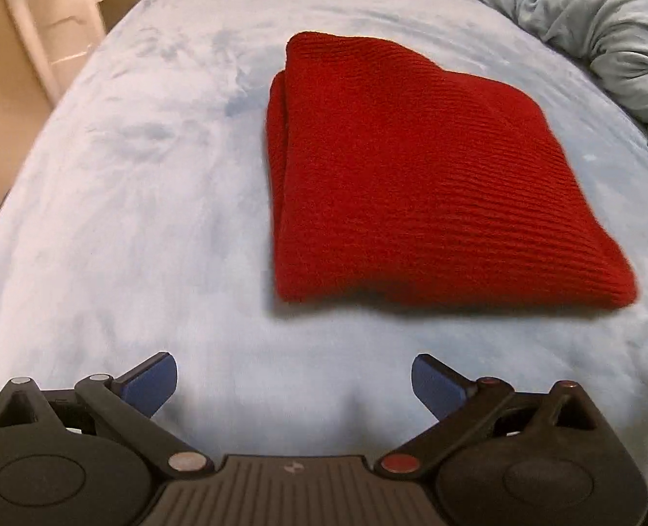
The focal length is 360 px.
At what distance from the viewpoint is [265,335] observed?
0.23 m

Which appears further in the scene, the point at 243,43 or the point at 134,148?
the point at 243,43

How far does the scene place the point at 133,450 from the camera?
2.35 inches

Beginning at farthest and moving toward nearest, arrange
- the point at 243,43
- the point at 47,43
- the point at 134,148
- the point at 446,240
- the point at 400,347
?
the point at 47,43 → the point at 243,43 → the point at 134,148 → the point at 400,347 → the point at 446,240

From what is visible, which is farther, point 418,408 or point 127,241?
point 127,241

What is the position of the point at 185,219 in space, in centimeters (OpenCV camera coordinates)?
(-10.9, -3.5, 27.1)

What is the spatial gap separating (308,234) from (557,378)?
22.8 centimetres

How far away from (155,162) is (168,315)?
155mm

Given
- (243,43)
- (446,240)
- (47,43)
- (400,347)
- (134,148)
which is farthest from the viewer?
(47,43)

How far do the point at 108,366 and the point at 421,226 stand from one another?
218 mm

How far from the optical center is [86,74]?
0.39 meters

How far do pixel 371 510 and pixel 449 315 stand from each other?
0.22 m

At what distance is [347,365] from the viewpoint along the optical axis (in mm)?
227

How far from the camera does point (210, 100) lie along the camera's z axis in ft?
1.16

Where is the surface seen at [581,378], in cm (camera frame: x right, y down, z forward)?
(21.9, 9.5, 23.8)

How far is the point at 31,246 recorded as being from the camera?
0.805 feet

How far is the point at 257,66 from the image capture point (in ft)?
1.30

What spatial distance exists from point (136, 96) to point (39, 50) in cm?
52.0

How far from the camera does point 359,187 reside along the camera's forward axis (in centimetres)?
21.5

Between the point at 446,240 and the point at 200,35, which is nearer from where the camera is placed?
the point at 446,240

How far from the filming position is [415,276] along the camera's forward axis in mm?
209

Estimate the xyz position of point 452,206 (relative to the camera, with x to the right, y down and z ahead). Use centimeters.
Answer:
(7.8, -3.4, 20.9)

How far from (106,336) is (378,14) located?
0.64 m
